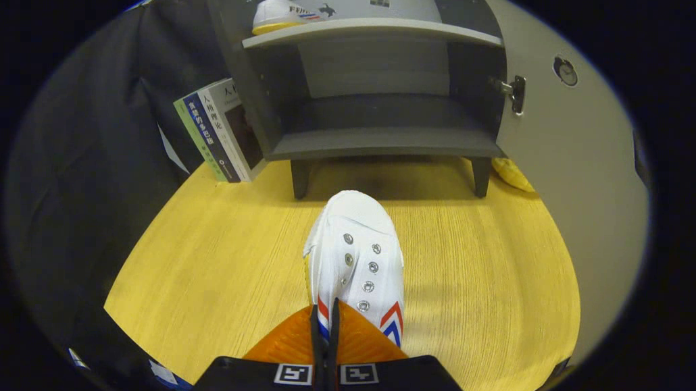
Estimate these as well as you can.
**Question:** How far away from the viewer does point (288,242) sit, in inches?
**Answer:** 12.5 in

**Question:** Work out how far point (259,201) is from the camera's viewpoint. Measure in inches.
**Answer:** 15.9 in

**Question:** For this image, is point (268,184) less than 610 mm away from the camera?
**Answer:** Yes

